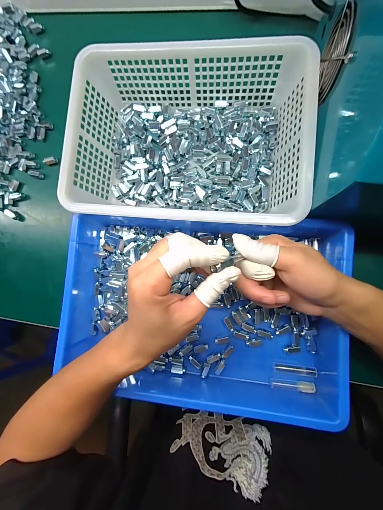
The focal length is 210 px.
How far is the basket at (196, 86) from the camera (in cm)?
30.6
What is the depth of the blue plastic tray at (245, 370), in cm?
29.9
